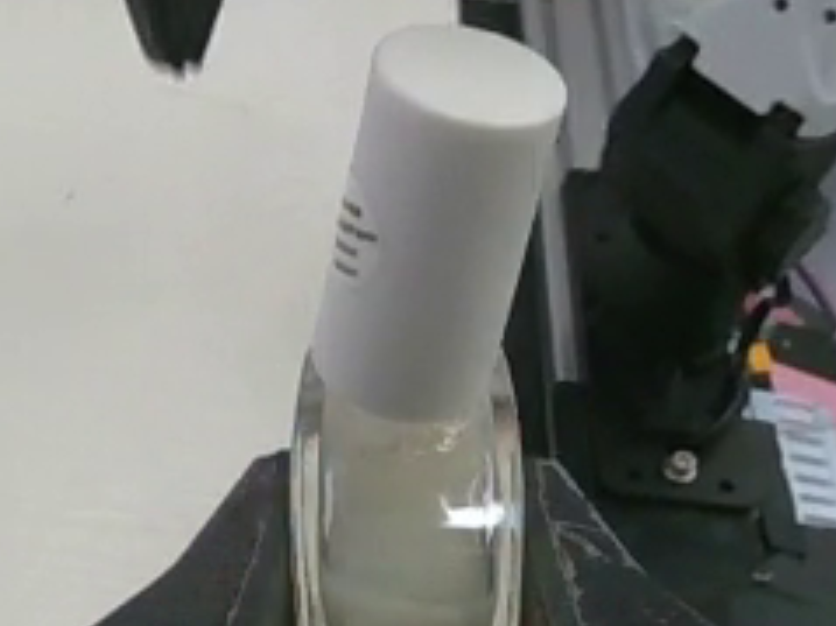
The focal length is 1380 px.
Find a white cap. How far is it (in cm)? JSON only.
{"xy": [463, 103], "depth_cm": 10.5}
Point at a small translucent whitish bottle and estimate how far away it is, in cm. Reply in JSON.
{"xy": [407, 431], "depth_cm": 12.1}
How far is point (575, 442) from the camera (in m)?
0.567
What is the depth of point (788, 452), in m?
0.594
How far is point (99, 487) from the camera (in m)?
0.510
